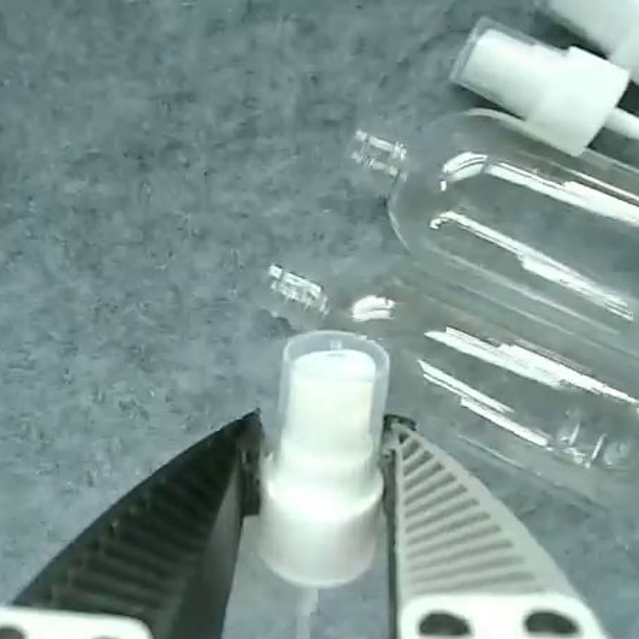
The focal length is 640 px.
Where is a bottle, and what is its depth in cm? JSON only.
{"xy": [585, 244], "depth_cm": 18.5}
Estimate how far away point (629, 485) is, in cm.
19.2
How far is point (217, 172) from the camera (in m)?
0.201
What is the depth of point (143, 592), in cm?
8.6
